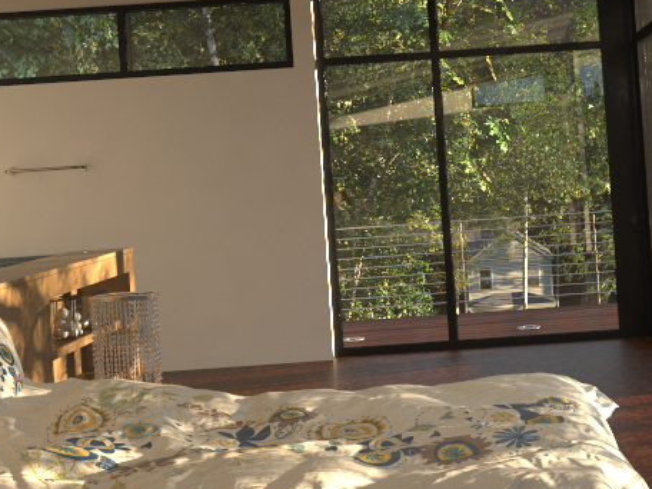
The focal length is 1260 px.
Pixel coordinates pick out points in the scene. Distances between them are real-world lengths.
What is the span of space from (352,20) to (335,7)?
0.48ft

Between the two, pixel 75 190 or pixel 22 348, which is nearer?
pixel 22 348

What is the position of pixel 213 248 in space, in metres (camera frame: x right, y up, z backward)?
(-0.74, -0.02, -8.71)

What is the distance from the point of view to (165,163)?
8.71 m

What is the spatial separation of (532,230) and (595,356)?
1.08 metres

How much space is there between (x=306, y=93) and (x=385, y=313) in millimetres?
1587

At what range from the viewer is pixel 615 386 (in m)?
6.85

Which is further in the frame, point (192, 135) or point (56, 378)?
point (192, 135)

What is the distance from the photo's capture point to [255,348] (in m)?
8.72

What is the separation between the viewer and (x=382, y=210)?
8660 mm

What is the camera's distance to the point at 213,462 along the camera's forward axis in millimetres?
3154

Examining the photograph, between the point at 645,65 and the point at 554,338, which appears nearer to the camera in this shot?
the point at 645,65

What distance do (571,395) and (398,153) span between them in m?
4.94

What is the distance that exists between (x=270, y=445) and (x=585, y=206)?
17.6ft

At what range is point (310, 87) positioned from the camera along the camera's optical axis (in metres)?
8.55

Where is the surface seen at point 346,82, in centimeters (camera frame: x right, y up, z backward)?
(14, 111, -862)

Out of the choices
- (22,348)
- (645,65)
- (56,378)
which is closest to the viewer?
(22,348)

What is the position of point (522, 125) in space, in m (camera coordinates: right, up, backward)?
(1.33, 0.81, -8.51)

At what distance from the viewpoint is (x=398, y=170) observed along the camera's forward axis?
8628mm

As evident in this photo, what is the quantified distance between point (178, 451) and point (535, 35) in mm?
5699

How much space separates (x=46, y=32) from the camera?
8.83 m

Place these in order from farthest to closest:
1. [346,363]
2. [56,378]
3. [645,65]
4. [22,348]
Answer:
[346,363] > [645,65] > [56,378] > [22,348]

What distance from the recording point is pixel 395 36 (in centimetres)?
857
